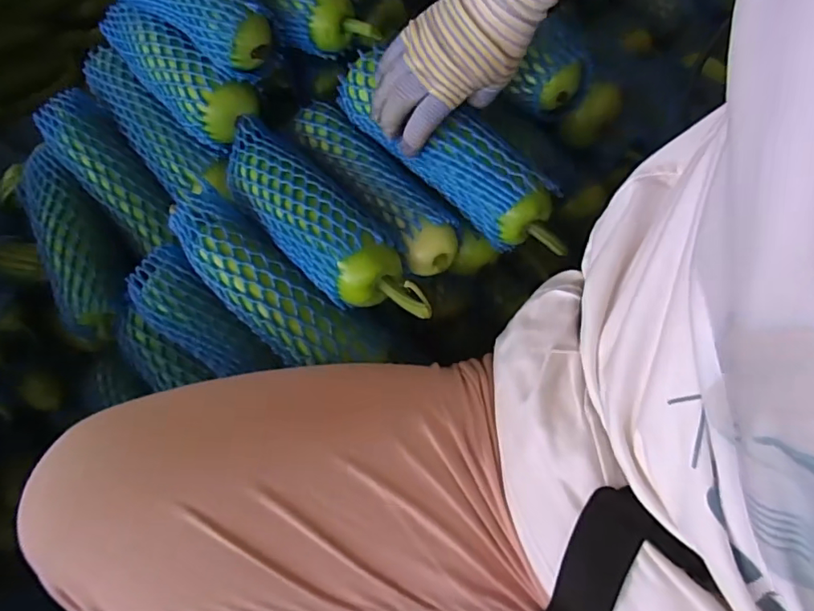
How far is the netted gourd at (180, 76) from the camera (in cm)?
54.9
